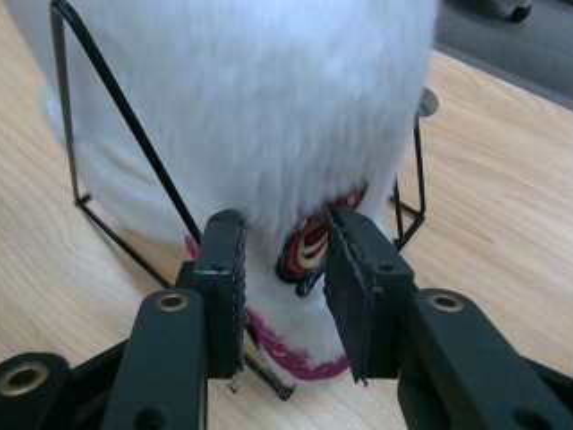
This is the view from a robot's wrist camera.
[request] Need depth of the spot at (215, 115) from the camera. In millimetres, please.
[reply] 105 millimetres
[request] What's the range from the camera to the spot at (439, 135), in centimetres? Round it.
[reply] 34 centimetres
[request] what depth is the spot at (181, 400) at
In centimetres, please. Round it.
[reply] 5 centimetres
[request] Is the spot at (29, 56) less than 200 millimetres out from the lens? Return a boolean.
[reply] false
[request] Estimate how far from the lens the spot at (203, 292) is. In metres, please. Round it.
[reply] 0.07 metres
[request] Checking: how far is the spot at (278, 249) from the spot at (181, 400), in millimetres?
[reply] 83 millimetres
